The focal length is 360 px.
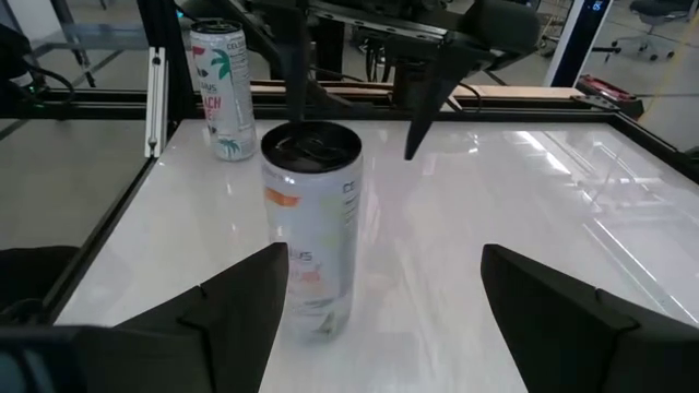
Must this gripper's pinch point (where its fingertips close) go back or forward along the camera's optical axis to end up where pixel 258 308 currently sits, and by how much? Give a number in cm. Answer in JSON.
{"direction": "back", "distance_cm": 2.8}

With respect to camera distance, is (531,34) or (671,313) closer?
(531,34)

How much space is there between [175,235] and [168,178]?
10.4 centimetres

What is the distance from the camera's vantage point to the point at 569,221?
16.56 inches

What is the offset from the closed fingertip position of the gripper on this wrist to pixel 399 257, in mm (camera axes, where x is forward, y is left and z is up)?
(246, -36, -40)

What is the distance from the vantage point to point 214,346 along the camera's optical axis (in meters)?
0.062

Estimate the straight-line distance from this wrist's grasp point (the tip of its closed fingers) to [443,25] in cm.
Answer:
17.9

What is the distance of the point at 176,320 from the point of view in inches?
2.38

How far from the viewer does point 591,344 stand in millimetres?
64

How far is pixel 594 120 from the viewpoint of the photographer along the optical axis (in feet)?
2.154

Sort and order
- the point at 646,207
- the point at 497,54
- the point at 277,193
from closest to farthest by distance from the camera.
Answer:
the point at 277,193
the point at 497,54
the point at 646,207

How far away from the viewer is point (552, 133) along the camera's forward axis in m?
0.610

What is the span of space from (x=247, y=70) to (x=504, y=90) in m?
0.542

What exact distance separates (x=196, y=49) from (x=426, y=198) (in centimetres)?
31.0

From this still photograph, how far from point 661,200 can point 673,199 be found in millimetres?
21

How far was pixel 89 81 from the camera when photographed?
236.6 centimetres

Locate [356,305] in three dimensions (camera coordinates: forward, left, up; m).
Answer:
(0.307, -0.003, -0.092)

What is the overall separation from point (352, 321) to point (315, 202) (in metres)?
0.153

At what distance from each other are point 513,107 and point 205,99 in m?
0.559

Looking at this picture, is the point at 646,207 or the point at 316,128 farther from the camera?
the point at 646,207

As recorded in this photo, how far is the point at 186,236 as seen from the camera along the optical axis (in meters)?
0.354

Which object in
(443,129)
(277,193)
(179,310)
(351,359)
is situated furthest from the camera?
(443,129)

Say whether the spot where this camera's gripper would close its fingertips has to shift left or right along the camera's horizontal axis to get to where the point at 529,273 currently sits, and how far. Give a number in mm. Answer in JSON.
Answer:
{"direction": "right", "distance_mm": 31}

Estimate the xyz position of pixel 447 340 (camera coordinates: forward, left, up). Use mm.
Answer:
(286, -76, -115)

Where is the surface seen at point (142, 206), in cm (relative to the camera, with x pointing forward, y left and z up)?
(38.4, 22.9, -0.9)

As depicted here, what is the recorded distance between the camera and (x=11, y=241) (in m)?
1.368

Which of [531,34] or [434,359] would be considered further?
[434,359]
